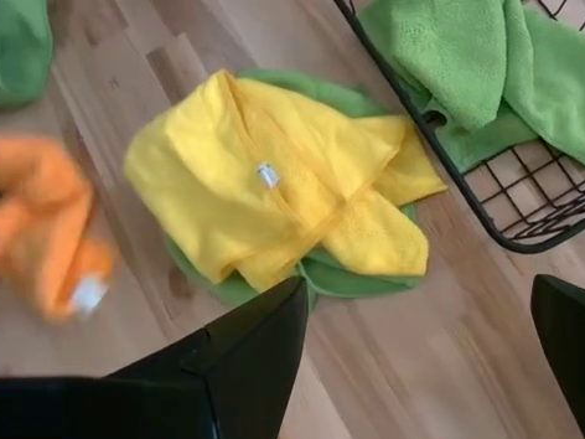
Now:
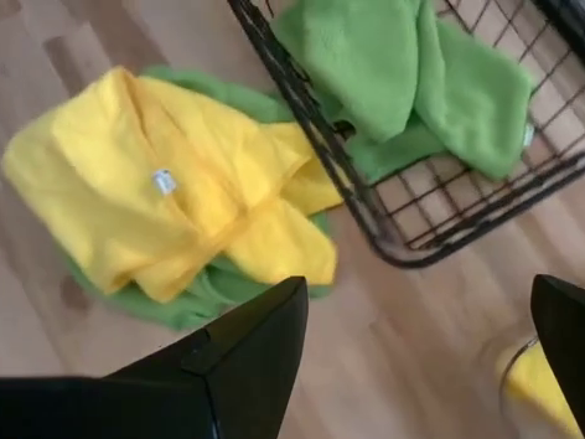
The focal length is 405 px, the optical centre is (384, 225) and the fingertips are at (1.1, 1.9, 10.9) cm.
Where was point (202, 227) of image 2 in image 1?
[303, 219]
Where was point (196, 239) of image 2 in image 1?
[297, 231]
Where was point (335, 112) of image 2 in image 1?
[424, 103]
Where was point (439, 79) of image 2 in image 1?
[528, 66]
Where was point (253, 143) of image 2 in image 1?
[345, 137]
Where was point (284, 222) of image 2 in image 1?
[376, 213]
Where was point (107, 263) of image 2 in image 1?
[214, 254]
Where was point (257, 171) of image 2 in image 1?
[349, 164]
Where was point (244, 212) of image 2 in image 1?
[342, 204]
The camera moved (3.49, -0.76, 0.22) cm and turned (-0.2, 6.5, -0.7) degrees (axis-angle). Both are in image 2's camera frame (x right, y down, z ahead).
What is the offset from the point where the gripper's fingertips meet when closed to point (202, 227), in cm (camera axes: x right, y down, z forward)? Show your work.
Same point in image 1: (303, 219)
Lens distortion: small
Corrected for the turn = (303, 219) rotated by (0.2, -6.5, 0.7) degrees = (254, 216)
Parallax in x = 254 - 202 = 52 px
Pixels from centre = 254 - 384 = -130 px
Depth = (focal length * move right - pixels from centre * move ahead) / parallax = (405 * 3.49 - (-130) * 0.22) / 52 = (1413.45 - (-28.6)) / 52 = 1442.05 / 52 = 27.7 cm
Right of the camera ≈ -12.6 cm
Down from the camera ≈ 0.2 cm
Offset = (right, down, depth) - fingertips = (-12.6, 0.2, 27.7) - (1.1, 1.9, 10.9) = (-13.7, -1.7, 16.8) cm
Between the fingers? no
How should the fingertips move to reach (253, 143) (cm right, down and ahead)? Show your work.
Same point in image 1: (345, 137)
Lens distortion: small
Corrected for the turn = (345, 137) rotated by (0.2, -6.5, 0.7) degrees = (299, 133)
Parallax in x = 299 - 253 = 46 px
Pixels from centre = 299 - 384 = -85 px
Depth = (focal length * move right - pixels from centre * move ahead) / parallax = (405 * 3.49 - (-85) * 0.22) / 46 = (1413.45 - (-18.7)) / 46 = 1432.15 / 46 = 31.1 cm
Right of the camera = (x - centre x) * depth / focal length = (253 - 384) * 31.1 / 405 = -10.1 cm
Down from the camera = (y - centre y) * depth / focal length = (143 - 225) * 31.1 / 405 = -6.3 cm
Offset = (right, down, depth) - fingertips = (-10.1, -6.3, 31.1) - (1.1, 1.9, 10.9) = (-11.2, -8.2, 20.2) cm
Between the fingers? no
